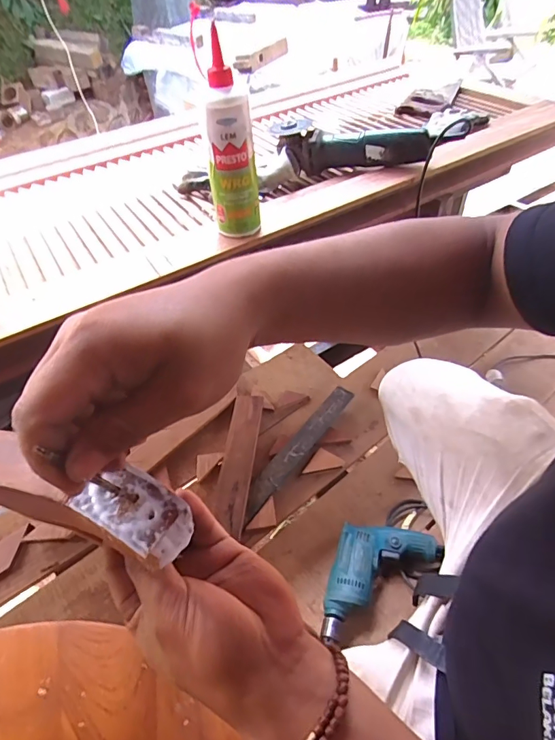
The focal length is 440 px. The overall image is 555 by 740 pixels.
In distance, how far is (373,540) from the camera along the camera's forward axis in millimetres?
798

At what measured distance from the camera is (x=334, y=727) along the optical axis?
0.733 ft

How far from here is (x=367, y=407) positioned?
1.040 metres

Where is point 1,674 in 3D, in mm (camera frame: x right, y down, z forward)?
(-211, 232, 336)

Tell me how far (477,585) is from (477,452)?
0.213m

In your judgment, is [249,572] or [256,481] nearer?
[249,572]

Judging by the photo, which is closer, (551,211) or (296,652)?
(296,652)

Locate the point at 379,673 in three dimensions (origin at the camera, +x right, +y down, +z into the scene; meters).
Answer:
(0.118, 0.348, 0.505)

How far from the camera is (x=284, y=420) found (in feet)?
3.419

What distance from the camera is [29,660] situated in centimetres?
34.2

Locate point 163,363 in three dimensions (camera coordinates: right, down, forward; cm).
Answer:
(-5.0, -0.3, 19.4)

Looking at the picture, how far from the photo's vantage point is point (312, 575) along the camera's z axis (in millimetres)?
814

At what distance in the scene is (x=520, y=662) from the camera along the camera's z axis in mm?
260

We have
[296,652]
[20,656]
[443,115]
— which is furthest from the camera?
[443,115]

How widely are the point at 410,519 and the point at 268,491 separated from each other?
283mm

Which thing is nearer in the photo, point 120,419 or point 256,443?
point 120,419

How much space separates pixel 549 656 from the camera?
238mm

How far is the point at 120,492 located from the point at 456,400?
0.481 meters

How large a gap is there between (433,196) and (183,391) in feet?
2.373

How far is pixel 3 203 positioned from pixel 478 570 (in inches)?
37.80

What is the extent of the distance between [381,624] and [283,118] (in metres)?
1.125

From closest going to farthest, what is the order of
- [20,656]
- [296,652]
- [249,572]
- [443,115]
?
[296,652] → [249,572] → [20,656] → [443,115]

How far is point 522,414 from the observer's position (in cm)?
53.8
